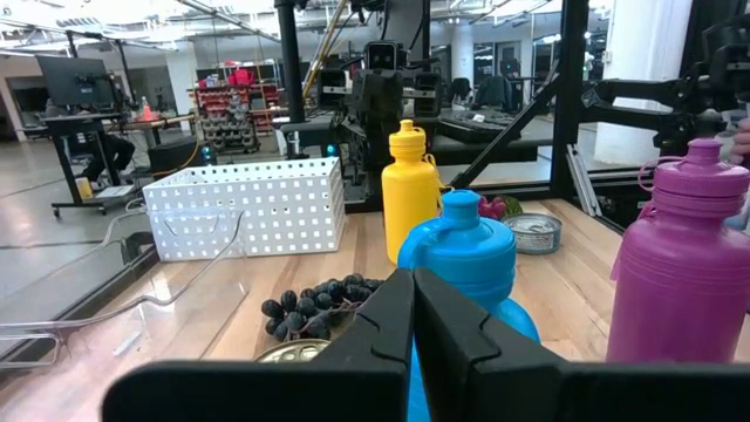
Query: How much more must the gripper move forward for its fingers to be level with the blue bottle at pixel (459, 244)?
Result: about 3.0in
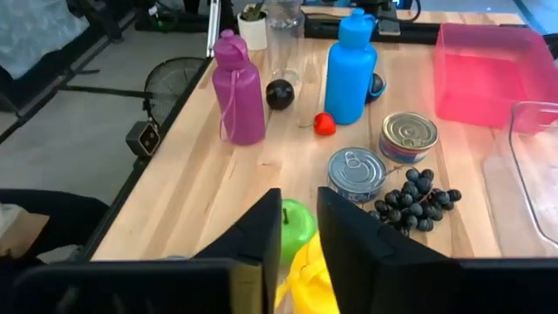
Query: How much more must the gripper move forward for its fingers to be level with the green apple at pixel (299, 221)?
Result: about 7.7in
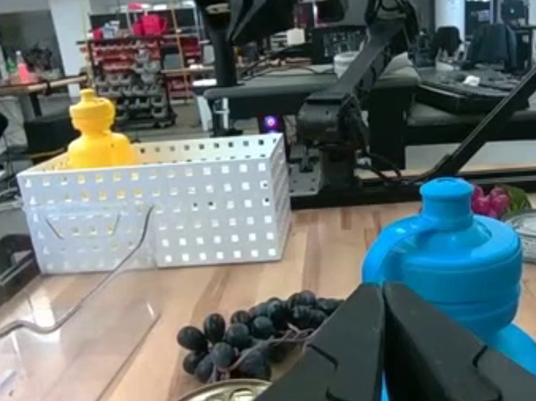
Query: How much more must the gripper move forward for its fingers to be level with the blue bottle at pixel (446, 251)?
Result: about 2.5in
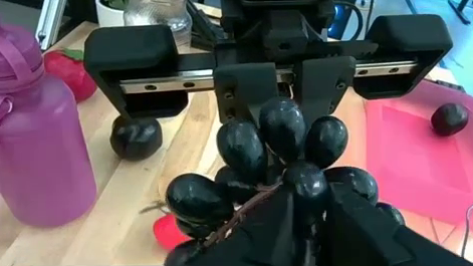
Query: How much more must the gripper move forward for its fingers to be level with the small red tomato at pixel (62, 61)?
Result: about 12.2in
